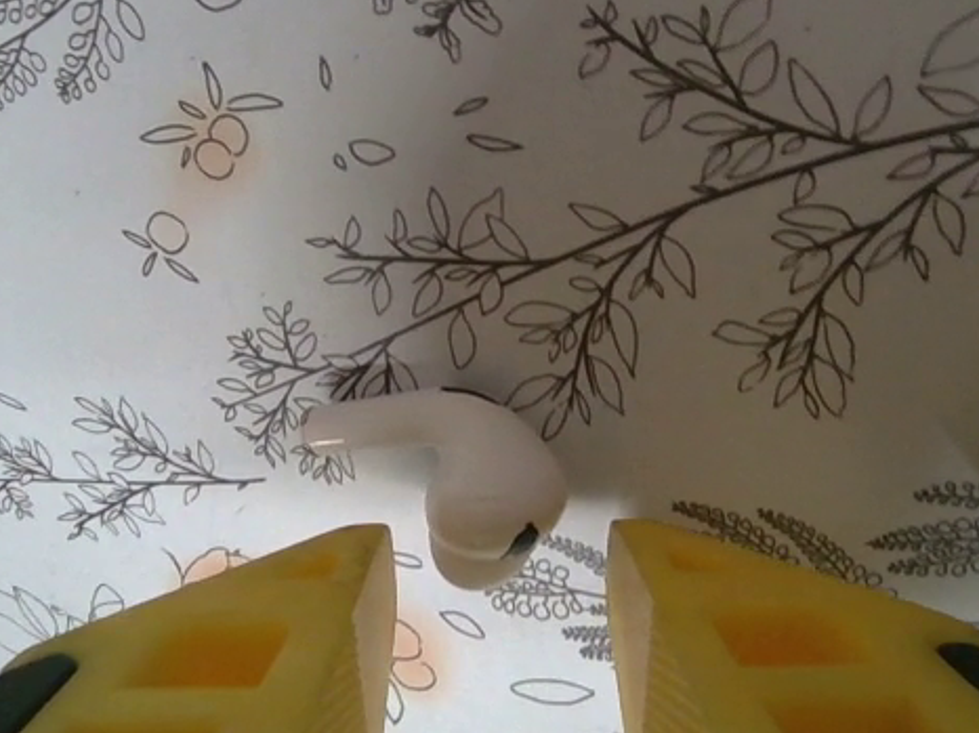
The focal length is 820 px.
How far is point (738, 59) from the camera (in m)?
0.077
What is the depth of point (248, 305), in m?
0.102
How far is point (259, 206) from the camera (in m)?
0.097
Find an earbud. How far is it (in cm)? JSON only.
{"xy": [496, 484], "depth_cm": 9.2}
